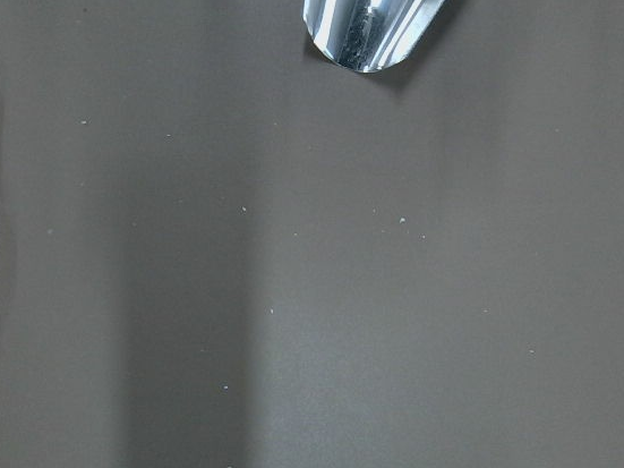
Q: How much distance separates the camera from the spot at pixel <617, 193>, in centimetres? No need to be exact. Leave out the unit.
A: 33
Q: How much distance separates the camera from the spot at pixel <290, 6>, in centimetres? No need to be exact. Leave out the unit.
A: 33
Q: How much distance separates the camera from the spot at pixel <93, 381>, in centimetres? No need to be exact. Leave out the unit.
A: 35
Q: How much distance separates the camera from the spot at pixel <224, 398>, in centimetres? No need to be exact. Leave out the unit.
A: 35
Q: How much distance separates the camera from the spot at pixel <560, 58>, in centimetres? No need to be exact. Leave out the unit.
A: 33
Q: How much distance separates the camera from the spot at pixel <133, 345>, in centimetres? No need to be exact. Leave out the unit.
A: 35
